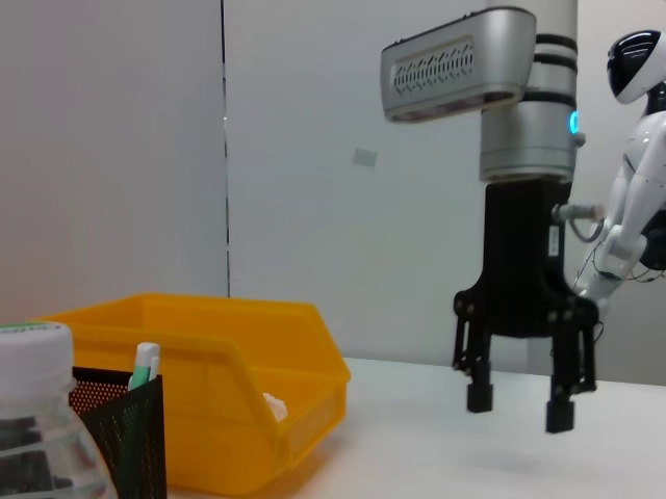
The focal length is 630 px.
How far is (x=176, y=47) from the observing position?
78.2 cm

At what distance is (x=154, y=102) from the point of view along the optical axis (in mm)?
740

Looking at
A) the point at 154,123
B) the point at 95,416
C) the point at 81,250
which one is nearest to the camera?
the point at 95,416

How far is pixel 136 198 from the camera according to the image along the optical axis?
715mm

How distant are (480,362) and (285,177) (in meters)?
0.459

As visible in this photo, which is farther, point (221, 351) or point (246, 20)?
point (246, 20)

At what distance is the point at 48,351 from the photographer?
19.6cm

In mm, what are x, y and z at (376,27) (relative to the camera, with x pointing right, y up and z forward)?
(63, 284, 806)

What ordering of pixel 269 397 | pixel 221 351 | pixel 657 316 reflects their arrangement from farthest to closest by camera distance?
pixel 657 316 > pixel 269 397 > pixel 221 351

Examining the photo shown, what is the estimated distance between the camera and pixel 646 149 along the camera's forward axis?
5.781 ft

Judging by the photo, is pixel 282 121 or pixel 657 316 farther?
pixel 657 316

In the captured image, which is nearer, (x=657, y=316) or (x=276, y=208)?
(x=276, y=208)

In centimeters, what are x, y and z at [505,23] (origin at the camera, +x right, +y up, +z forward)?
(10.5, 13.5, 37.6)

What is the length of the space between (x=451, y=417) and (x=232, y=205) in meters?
0.436

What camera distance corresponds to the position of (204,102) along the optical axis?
844mm

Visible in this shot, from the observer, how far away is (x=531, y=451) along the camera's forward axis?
1.770ft

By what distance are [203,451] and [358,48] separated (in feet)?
1.823

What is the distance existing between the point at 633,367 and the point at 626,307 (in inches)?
8.57

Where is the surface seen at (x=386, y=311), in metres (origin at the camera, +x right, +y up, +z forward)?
(0.080, -0.078, 0.834)

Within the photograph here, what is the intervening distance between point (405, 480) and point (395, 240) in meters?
0.386

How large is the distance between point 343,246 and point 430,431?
1.053 feet

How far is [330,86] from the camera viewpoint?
833 millimetres

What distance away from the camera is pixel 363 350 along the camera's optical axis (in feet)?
2.782
